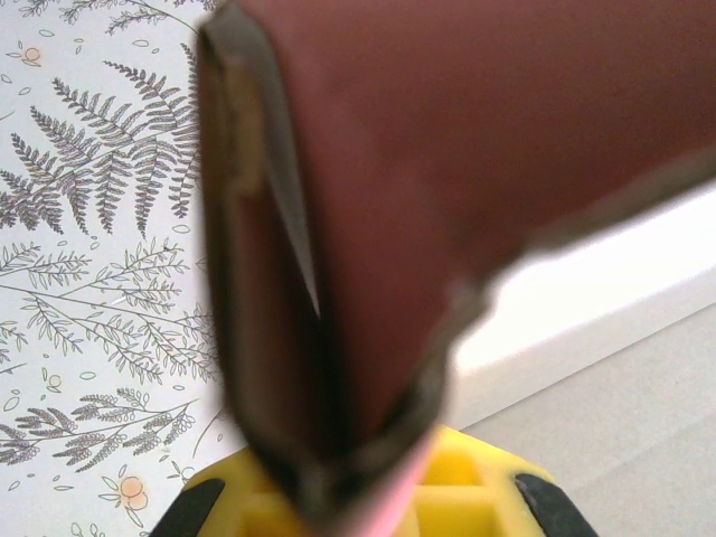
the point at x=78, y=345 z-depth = 22.7 centimeters
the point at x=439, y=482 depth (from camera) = 7.3 centimeters
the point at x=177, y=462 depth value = 22.4 centimeters
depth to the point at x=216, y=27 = 24.5 centimeters
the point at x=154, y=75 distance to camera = 24.3 centimeters
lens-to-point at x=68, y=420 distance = 22.3 centimeters
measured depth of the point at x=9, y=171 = 23.4 centimeters
